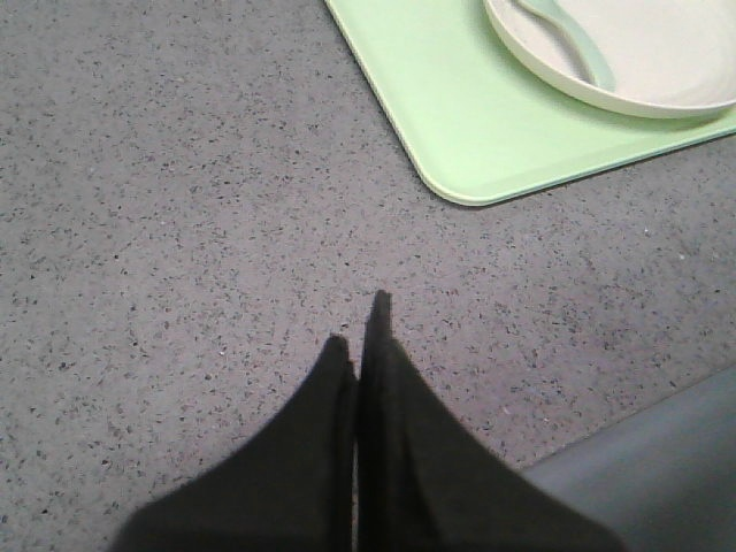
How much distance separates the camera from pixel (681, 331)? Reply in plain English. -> From the look of it, pixel (681, 331) is 0.321 meters from the camera.
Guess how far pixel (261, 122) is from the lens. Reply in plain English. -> Pixel (261, 122) is at a depth of 0.369 meters.
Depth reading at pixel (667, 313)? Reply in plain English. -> Pixel (667, 313) is at a depth of 0.326 meters.
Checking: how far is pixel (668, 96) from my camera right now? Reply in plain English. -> The camera is separated from pixel (668, 96) by 0.420 meters.
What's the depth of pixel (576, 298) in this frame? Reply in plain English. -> The camera is separated from pixel (576, 298) by 0.325 meters.
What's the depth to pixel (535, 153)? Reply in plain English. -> The distance from the camera to pixel (535, 153) is 0.377 meters.
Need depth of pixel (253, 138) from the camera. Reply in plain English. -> The estimated depth of pixel (253, 138) from the camera is 0.361 meters.
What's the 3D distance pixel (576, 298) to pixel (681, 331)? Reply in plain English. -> The distance from pixel (576, 298) to pixel (681, 331) is 0.060 meters.
